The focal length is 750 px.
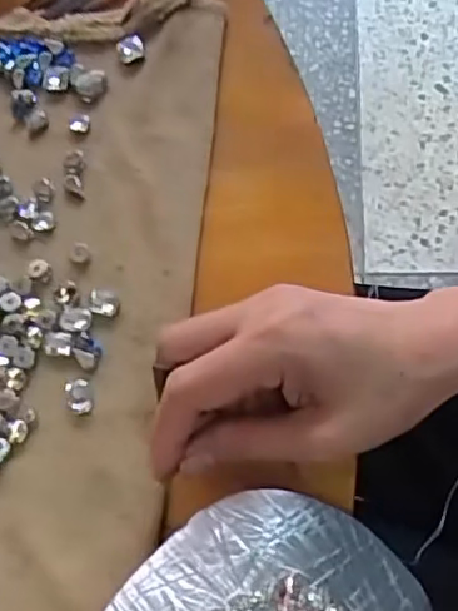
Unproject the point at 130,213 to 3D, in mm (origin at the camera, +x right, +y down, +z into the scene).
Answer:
(-46, -44, 371)

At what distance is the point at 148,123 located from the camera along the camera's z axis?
0.387 m

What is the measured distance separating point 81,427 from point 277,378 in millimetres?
102

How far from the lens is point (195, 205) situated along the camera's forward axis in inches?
14.47

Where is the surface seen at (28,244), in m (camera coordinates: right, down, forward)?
(-0.093, -0.029, 0.373)

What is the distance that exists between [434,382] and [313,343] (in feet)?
0.175

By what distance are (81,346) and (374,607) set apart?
0.170 metres

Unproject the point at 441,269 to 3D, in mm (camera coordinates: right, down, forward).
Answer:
(318, -53, 1086)

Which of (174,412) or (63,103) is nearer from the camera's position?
(174,412)

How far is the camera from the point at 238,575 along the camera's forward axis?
28.0cm

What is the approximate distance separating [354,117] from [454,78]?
176 millimetres

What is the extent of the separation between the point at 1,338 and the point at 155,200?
9.5 cm

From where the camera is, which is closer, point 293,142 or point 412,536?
point 293,142

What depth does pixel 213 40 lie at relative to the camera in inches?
15.56

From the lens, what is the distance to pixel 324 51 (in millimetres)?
1227

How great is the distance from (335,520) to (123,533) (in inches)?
3.51

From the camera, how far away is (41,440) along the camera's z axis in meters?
0.339

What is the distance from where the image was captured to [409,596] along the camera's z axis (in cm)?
29.6

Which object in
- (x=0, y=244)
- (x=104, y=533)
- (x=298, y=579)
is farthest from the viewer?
(x=0, y=244)

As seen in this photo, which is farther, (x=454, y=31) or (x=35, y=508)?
(x=454, y=31)

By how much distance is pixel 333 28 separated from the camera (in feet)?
4.050

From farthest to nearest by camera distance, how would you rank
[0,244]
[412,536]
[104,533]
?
[412,536] → [0,244] → [104,533]

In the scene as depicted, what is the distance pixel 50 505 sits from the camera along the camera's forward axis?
1.076 feet
